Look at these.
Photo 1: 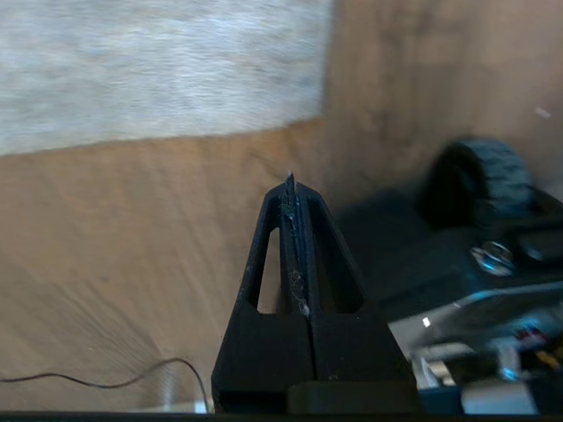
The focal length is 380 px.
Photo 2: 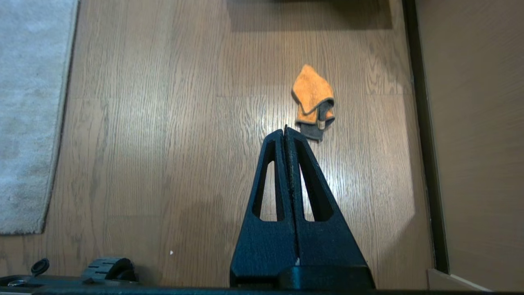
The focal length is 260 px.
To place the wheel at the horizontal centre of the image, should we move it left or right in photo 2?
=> right
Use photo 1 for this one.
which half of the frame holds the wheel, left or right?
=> right
